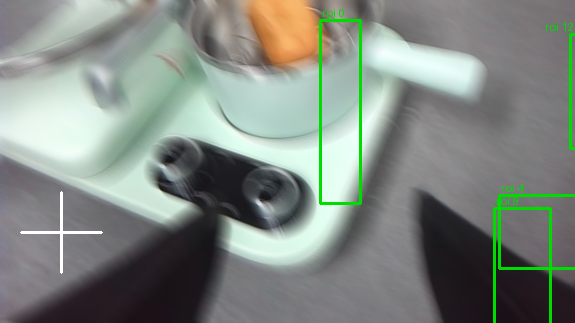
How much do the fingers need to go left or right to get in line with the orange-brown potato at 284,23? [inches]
I'd say 1.1 inches left.
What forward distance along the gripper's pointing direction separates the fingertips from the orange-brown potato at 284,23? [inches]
9.3 inches or so.
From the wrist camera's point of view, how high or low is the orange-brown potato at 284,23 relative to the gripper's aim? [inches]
Around 0.2 inches up, I think.
